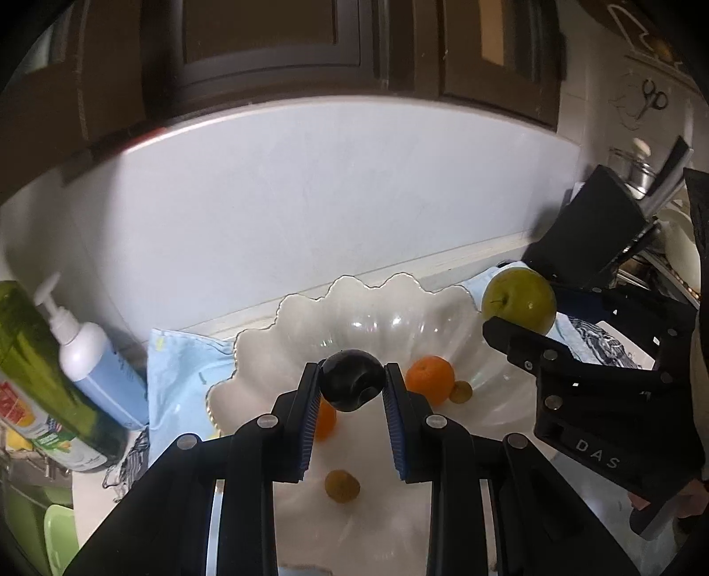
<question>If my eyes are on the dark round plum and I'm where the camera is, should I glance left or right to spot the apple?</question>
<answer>right</answer>
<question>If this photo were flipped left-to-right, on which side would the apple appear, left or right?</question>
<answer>left</answer>
